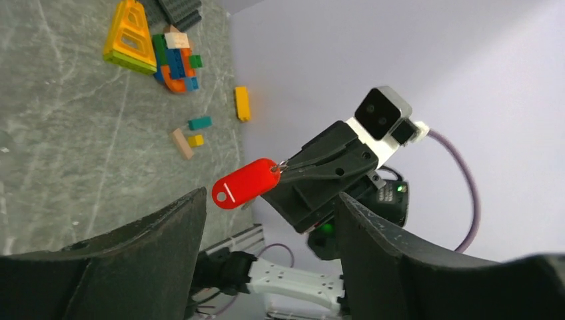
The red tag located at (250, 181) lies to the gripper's left.
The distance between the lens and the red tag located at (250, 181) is 18.4 cm.
